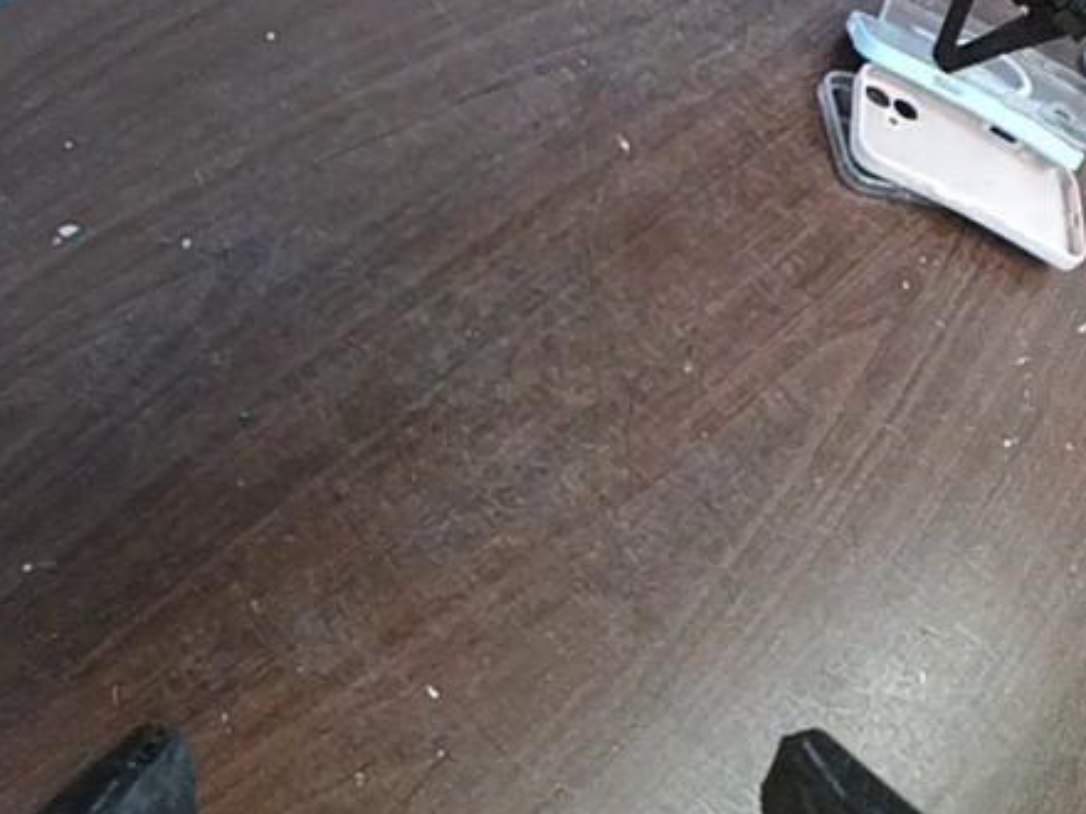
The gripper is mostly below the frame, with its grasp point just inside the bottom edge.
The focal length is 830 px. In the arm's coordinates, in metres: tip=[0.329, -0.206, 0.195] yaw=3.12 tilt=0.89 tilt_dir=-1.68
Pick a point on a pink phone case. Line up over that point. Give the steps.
Pink phone case: pixel (926, 144)
Spot straight below the gripper: (422, 755)
Offset right in the picture ≈ 0.250 m
Offset up in the picture ≈ 0.275 m
Picture right, in the arm's axes = (cos(yaw), sin(yaw)) = (cos(3.12), sin(3.12)) = (-1.000, 0.022)
Picture up, in the arm's axes = (-sin(yaw), cos(yaw)) = (-0.022, -1.000)
Move = offset right * picture right + offset up * picture up = 0.250 * (-1.000, 0.022) + 0.275 * (-0.022, -1.000) = (-0.256, -0.270) m
New position = tip + move = (0.329, -0.206) + (-0.256, -0.270) = (0.073, -0.476) m
Distance to move = sqrt((-0.256)^2 + (-0.270)^2) = 0.372 m
Lined up before moving (within 0.02 m)? 0.372 >= 0.02, so no
